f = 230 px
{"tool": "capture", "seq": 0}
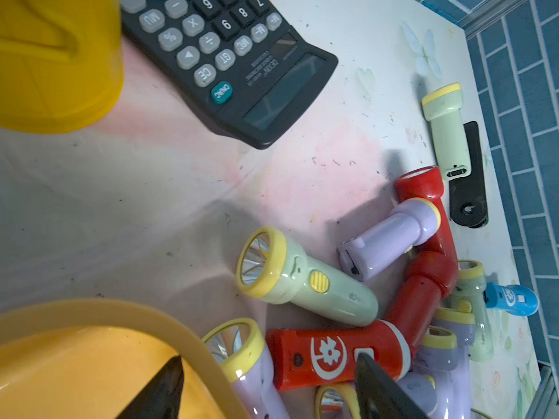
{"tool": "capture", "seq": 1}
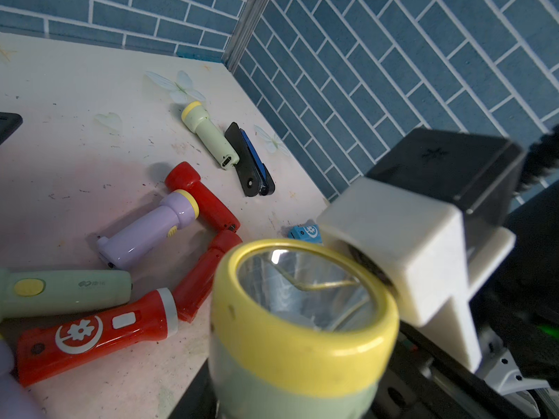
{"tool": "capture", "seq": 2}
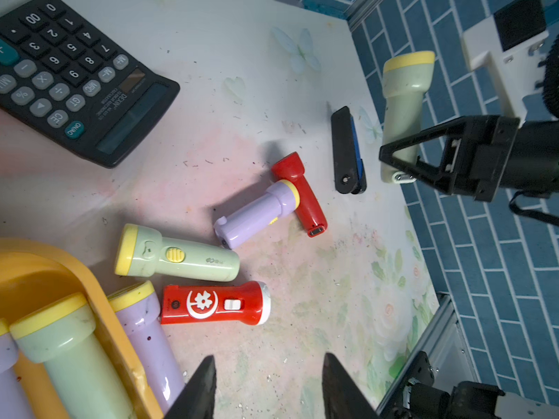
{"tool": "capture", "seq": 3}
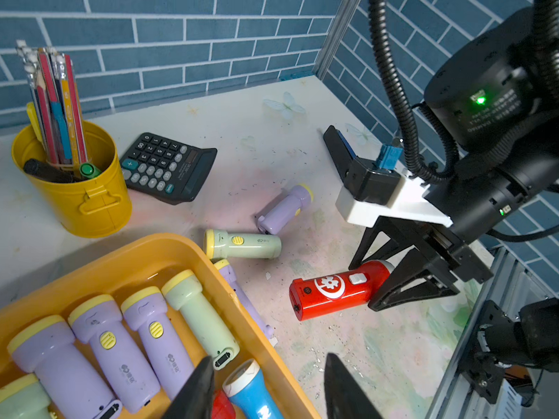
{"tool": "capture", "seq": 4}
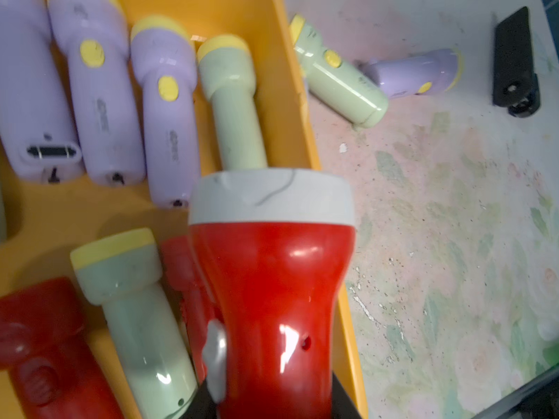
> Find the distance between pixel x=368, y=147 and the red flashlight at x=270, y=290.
25.2 cm
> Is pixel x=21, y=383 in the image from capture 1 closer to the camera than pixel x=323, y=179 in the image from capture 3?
yes
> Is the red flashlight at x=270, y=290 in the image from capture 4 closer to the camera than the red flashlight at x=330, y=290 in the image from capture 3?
yes
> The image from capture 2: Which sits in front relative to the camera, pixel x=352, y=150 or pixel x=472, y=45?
pixel x=472, y=45
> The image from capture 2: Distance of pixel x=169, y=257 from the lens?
21.8 cm
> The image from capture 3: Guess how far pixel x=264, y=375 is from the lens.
27.7 cm
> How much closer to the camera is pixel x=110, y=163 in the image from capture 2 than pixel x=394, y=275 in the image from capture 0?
7.1 cm
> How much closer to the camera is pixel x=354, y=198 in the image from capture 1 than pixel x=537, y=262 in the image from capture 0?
44.3 cm
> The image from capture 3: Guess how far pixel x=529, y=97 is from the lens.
16.1 cm
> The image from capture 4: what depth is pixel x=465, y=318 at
28.4 cm
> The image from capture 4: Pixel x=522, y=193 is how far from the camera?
37.0 cm
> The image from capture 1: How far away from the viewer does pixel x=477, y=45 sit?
45.0 cm
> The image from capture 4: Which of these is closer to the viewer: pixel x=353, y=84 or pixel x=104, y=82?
pixel x=104, y=82
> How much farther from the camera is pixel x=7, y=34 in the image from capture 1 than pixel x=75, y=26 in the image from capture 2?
8.8 cm
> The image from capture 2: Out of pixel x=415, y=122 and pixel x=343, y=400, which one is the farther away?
pixel x=415, y=122
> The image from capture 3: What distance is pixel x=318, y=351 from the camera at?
34.5 cm
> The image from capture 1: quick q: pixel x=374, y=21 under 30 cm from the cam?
no
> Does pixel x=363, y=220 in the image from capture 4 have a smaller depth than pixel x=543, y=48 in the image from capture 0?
yes
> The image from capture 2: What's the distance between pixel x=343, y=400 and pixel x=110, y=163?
23.7 cm
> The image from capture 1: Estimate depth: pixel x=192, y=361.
25.0 cm
